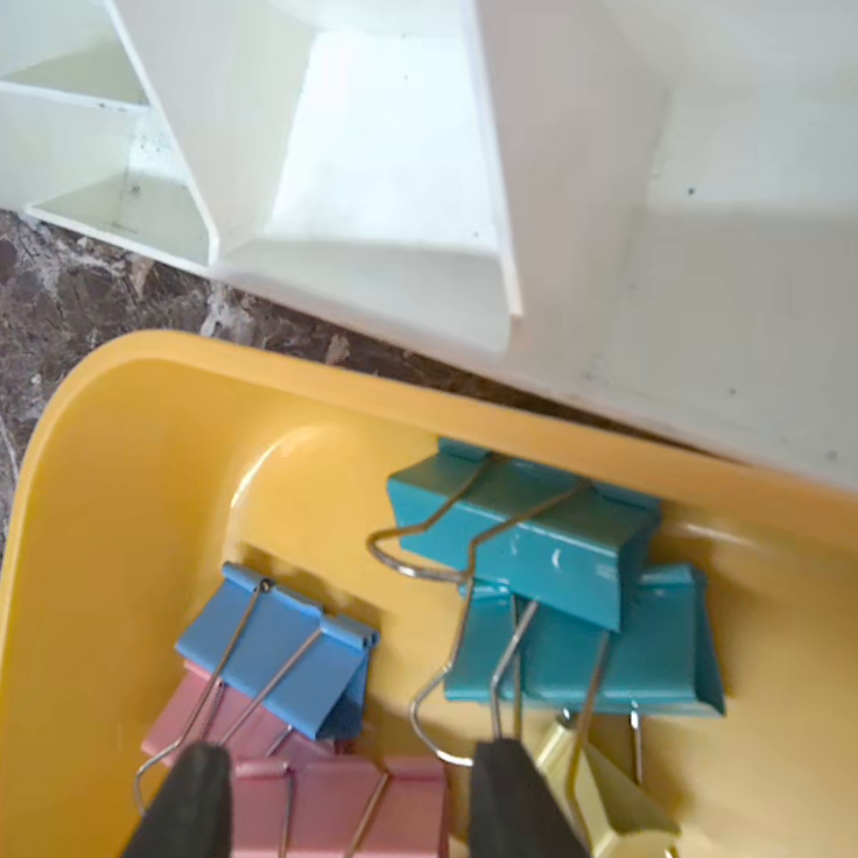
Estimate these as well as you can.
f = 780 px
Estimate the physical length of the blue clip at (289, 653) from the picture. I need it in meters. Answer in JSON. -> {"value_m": 0.050}
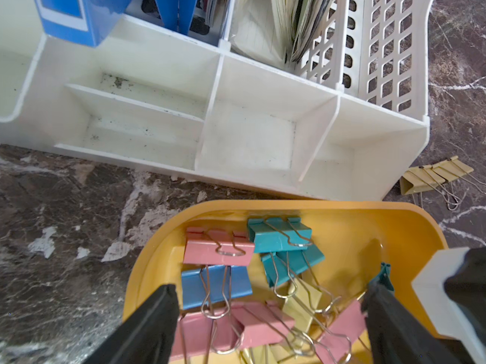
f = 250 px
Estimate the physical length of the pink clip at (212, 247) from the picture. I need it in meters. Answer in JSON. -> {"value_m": 0.050}
